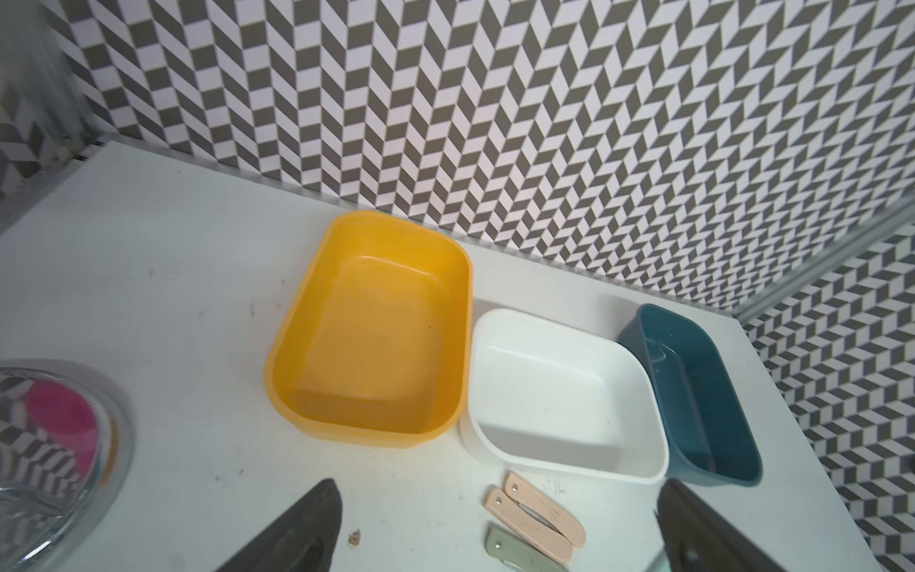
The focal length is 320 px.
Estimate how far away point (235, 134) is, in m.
0.419
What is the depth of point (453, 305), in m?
0.412
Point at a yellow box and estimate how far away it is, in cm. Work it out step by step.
Location: (370, 354)
Endpoints: (346, 441), (418, 225)
Apparent size = sqrt((418 - 346)^2 + (441 - 225)^2) = 228 px
True size ≈ 24.7 cm
Depth = focal length * true size / apparent size = 320 * 24.7 / 228 = 34.7 cm
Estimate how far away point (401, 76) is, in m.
0.382
